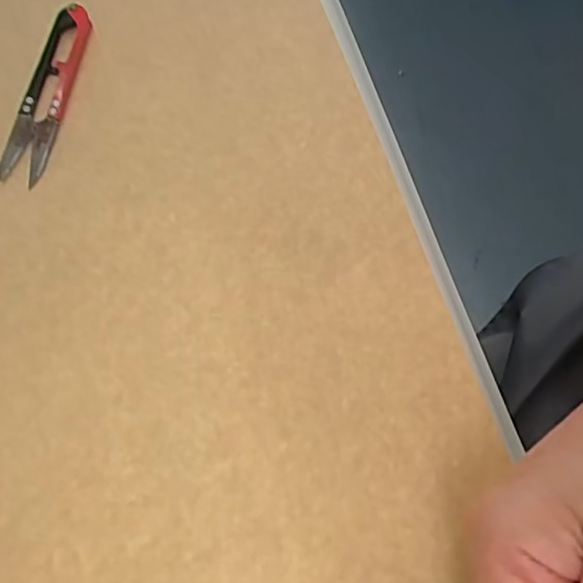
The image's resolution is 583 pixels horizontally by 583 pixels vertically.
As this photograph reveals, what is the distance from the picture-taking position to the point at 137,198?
299 millimetres

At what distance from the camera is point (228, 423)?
0.879 ft

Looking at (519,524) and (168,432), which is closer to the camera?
(519,524)

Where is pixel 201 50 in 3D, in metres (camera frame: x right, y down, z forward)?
(-0.049, -0.131, 0.324)

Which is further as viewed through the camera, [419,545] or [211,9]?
[211,9]

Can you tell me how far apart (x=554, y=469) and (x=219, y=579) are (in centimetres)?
14.0

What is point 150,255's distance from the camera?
0.292 metres

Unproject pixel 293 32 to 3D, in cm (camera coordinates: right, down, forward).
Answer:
(0.1, -14.3, 32.9)

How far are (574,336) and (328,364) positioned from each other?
0.596ft

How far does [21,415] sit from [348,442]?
5.75 inches

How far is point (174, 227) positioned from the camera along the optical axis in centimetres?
29.5

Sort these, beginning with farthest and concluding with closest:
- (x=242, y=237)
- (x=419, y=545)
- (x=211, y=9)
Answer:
(x=211, y=9), (x=242, y=237), (x=419, y=545)

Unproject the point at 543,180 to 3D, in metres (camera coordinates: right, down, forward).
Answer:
(0.692, -0.306, 1.664)

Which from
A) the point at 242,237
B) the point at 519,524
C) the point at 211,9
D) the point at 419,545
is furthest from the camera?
the point at 211,9

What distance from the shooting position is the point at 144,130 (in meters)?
0.311

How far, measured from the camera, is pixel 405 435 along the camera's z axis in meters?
0.263

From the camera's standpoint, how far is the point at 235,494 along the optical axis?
0.851ft

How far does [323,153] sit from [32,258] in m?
0.152

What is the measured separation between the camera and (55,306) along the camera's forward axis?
0.286 m

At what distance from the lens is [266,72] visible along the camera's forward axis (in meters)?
0.318

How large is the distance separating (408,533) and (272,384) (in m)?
0.083

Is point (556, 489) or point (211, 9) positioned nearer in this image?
point (556, 489)

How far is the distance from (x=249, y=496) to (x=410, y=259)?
128 mm
